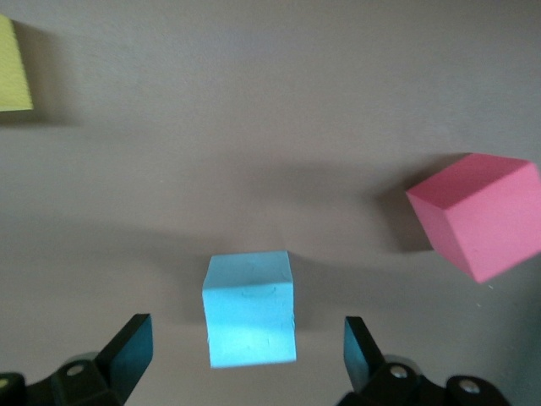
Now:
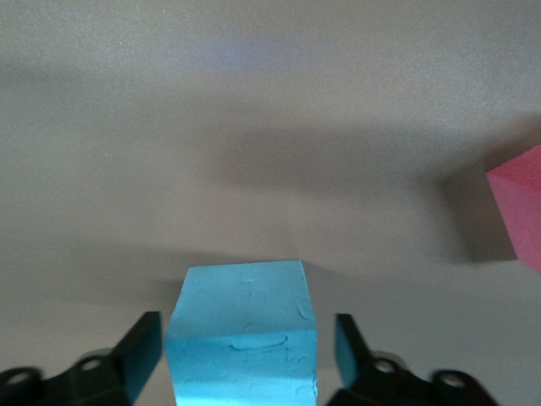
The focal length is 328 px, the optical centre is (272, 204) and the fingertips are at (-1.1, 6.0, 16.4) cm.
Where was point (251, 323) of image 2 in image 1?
[254, 281]
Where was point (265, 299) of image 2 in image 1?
[262, 269]
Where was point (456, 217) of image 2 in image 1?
[388, 221]
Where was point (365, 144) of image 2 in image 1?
[326, 173]
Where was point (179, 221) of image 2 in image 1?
[207, 224]
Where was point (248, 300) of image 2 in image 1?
[252, 270]
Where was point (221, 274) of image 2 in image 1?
[234, 259]
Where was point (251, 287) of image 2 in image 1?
[253, 264]
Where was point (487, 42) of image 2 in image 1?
[396, 112]
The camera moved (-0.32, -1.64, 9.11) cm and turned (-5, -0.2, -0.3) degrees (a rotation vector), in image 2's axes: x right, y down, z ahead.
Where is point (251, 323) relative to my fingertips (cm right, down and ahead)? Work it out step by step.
In image 1: (254, 281)
Lens distortion: small
Without the rotation = (254, 281) rotated by (5, 0.2, 0.3) degrees = (255, 251)
Parallax in y = 251 - 323 = -72 px
Pixels from centre = 251 - 204 = 47 px
Depth = (focal length × move down - pixels from centre × move ahead) / parallax = (328 × (-1.64) - 47 × 9.11) / (-72) = (-537.92 - 428.17) / (-72) = -966.09 / (-72) = 13.4 cm
Right of the camera = (x - centre x) × depth / focal length = (251 - 272) × 13.4 / 328 = -0.9 cm
Down from the camera = (y - centre y) × depth / focal length = (323 - 204) × 13.4 / 328 = 4.9 cm
Offset = (right, down, depth) - fingertips = (-0.9, 4.9, 13.4) - (-1.1, 6.0, 16.4) = (0.2, -1.1, -3.0) cm
Between the fingers? maybe
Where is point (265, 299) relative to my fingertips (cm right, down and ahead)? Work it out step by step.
In image 1: (262, 269)
Lens distortion: small
Without the rotation = (262, 269) rotated by (5, 0.2, 0.3) degrees = (263, 240)
Parallax in y = 240 - 299 = -59 px
Pixels from centre = 240 - 204 = 36 px
Depth = (focal length × move down - pixels from centre × move ahead) / parallax = (328 × (-1.64) - 36 × 9.11) / (-59) = (-537.92 - 327.96) / (-59) = -865.88 / (-59) = 14.7 cm
Right of the camera = (x - centre x) × depth / focal length = (265 - 272) × 14.7 / 328 = -0.3 cm
Down from the camera = (y - centre y) × depth / focal length = (299 - 204) × 14.7 / 328 = 4.3 cm
Offset = (right, down, depth) - fingertips = (-0.3, 4.3, 14.7) - (-1.1, 6.0, 16.4) = (0.8, -1.7, -1.7) cm
Between the fingers? no
